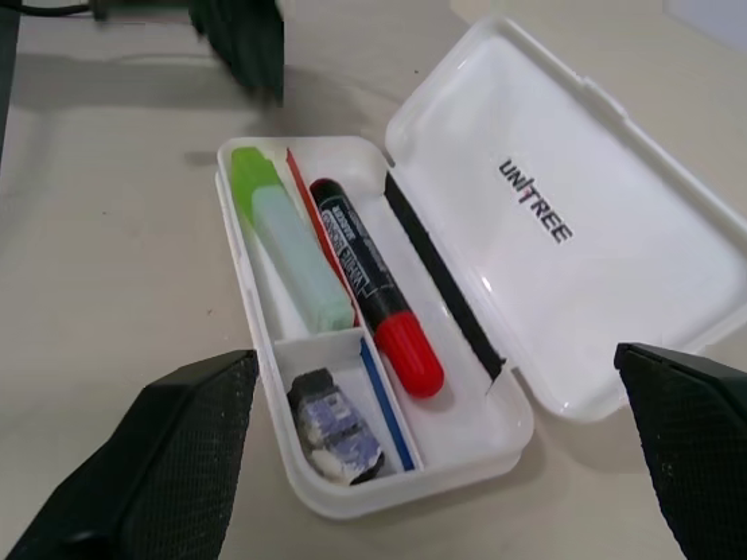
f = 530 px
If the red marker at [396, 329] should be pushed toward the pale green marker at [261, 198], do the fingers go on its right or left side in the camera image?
Right.
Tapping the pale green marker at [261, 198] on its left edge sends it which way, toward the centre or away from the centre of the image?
Toward the centre.
